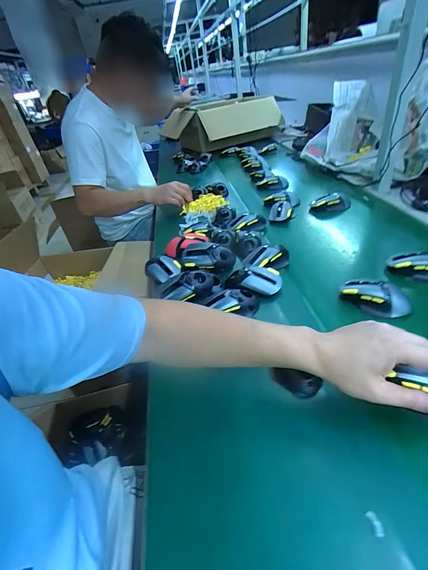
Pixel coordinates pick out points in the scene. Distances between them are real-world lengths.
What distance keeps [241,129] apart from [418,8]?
0.868 m

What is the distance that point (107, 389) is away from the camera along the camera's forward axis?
1069 millimetres

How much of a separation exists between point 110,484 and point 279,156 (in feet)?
4.785

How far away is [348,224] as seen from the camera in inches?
31.58

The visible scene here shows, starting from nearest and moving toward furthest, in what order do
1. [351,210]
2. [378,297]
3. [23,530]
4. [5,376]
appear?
[5,376] < [23,530] < [378,297] < [351,210]

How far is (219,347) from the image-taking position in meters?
0.365

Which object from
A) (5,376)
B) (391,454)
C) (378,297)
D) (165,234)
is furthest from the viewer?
(165,234)

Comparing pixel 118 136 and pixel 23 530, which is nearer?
pixel 23 530

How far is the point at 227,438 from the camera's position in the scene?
388mm

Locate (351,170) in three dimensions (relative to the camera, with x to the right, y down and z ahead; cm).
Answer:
(49.4, -41.0, 102.8)

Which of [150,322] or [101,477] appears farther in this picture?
[101,477]

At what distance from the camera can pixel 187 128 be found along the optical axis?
161.0 centimetres

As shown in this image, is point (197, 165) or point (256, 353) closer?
point (256, 353)

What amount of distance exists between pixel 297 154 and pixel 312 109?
0.186 meters

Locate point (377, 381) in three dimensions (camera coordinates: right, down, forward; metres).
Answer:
(0.175, 0.104, 0.308)

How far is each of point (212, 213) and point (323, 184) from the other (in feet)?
1.542

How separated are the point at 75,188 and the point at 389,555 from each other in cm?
117.4

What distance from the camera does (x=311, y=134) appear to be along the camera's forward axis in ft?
4.136

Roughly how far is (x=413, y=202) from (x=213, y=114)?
1.102 meters

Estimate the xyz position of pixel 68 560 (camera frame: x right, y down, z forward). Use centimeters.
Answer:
(-15.3, 29.0, 30.2)

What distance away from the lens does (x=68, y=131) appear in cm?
108.1

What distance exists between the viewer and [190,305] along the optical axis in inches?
15.21

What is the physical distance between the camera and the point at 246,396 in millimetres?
416
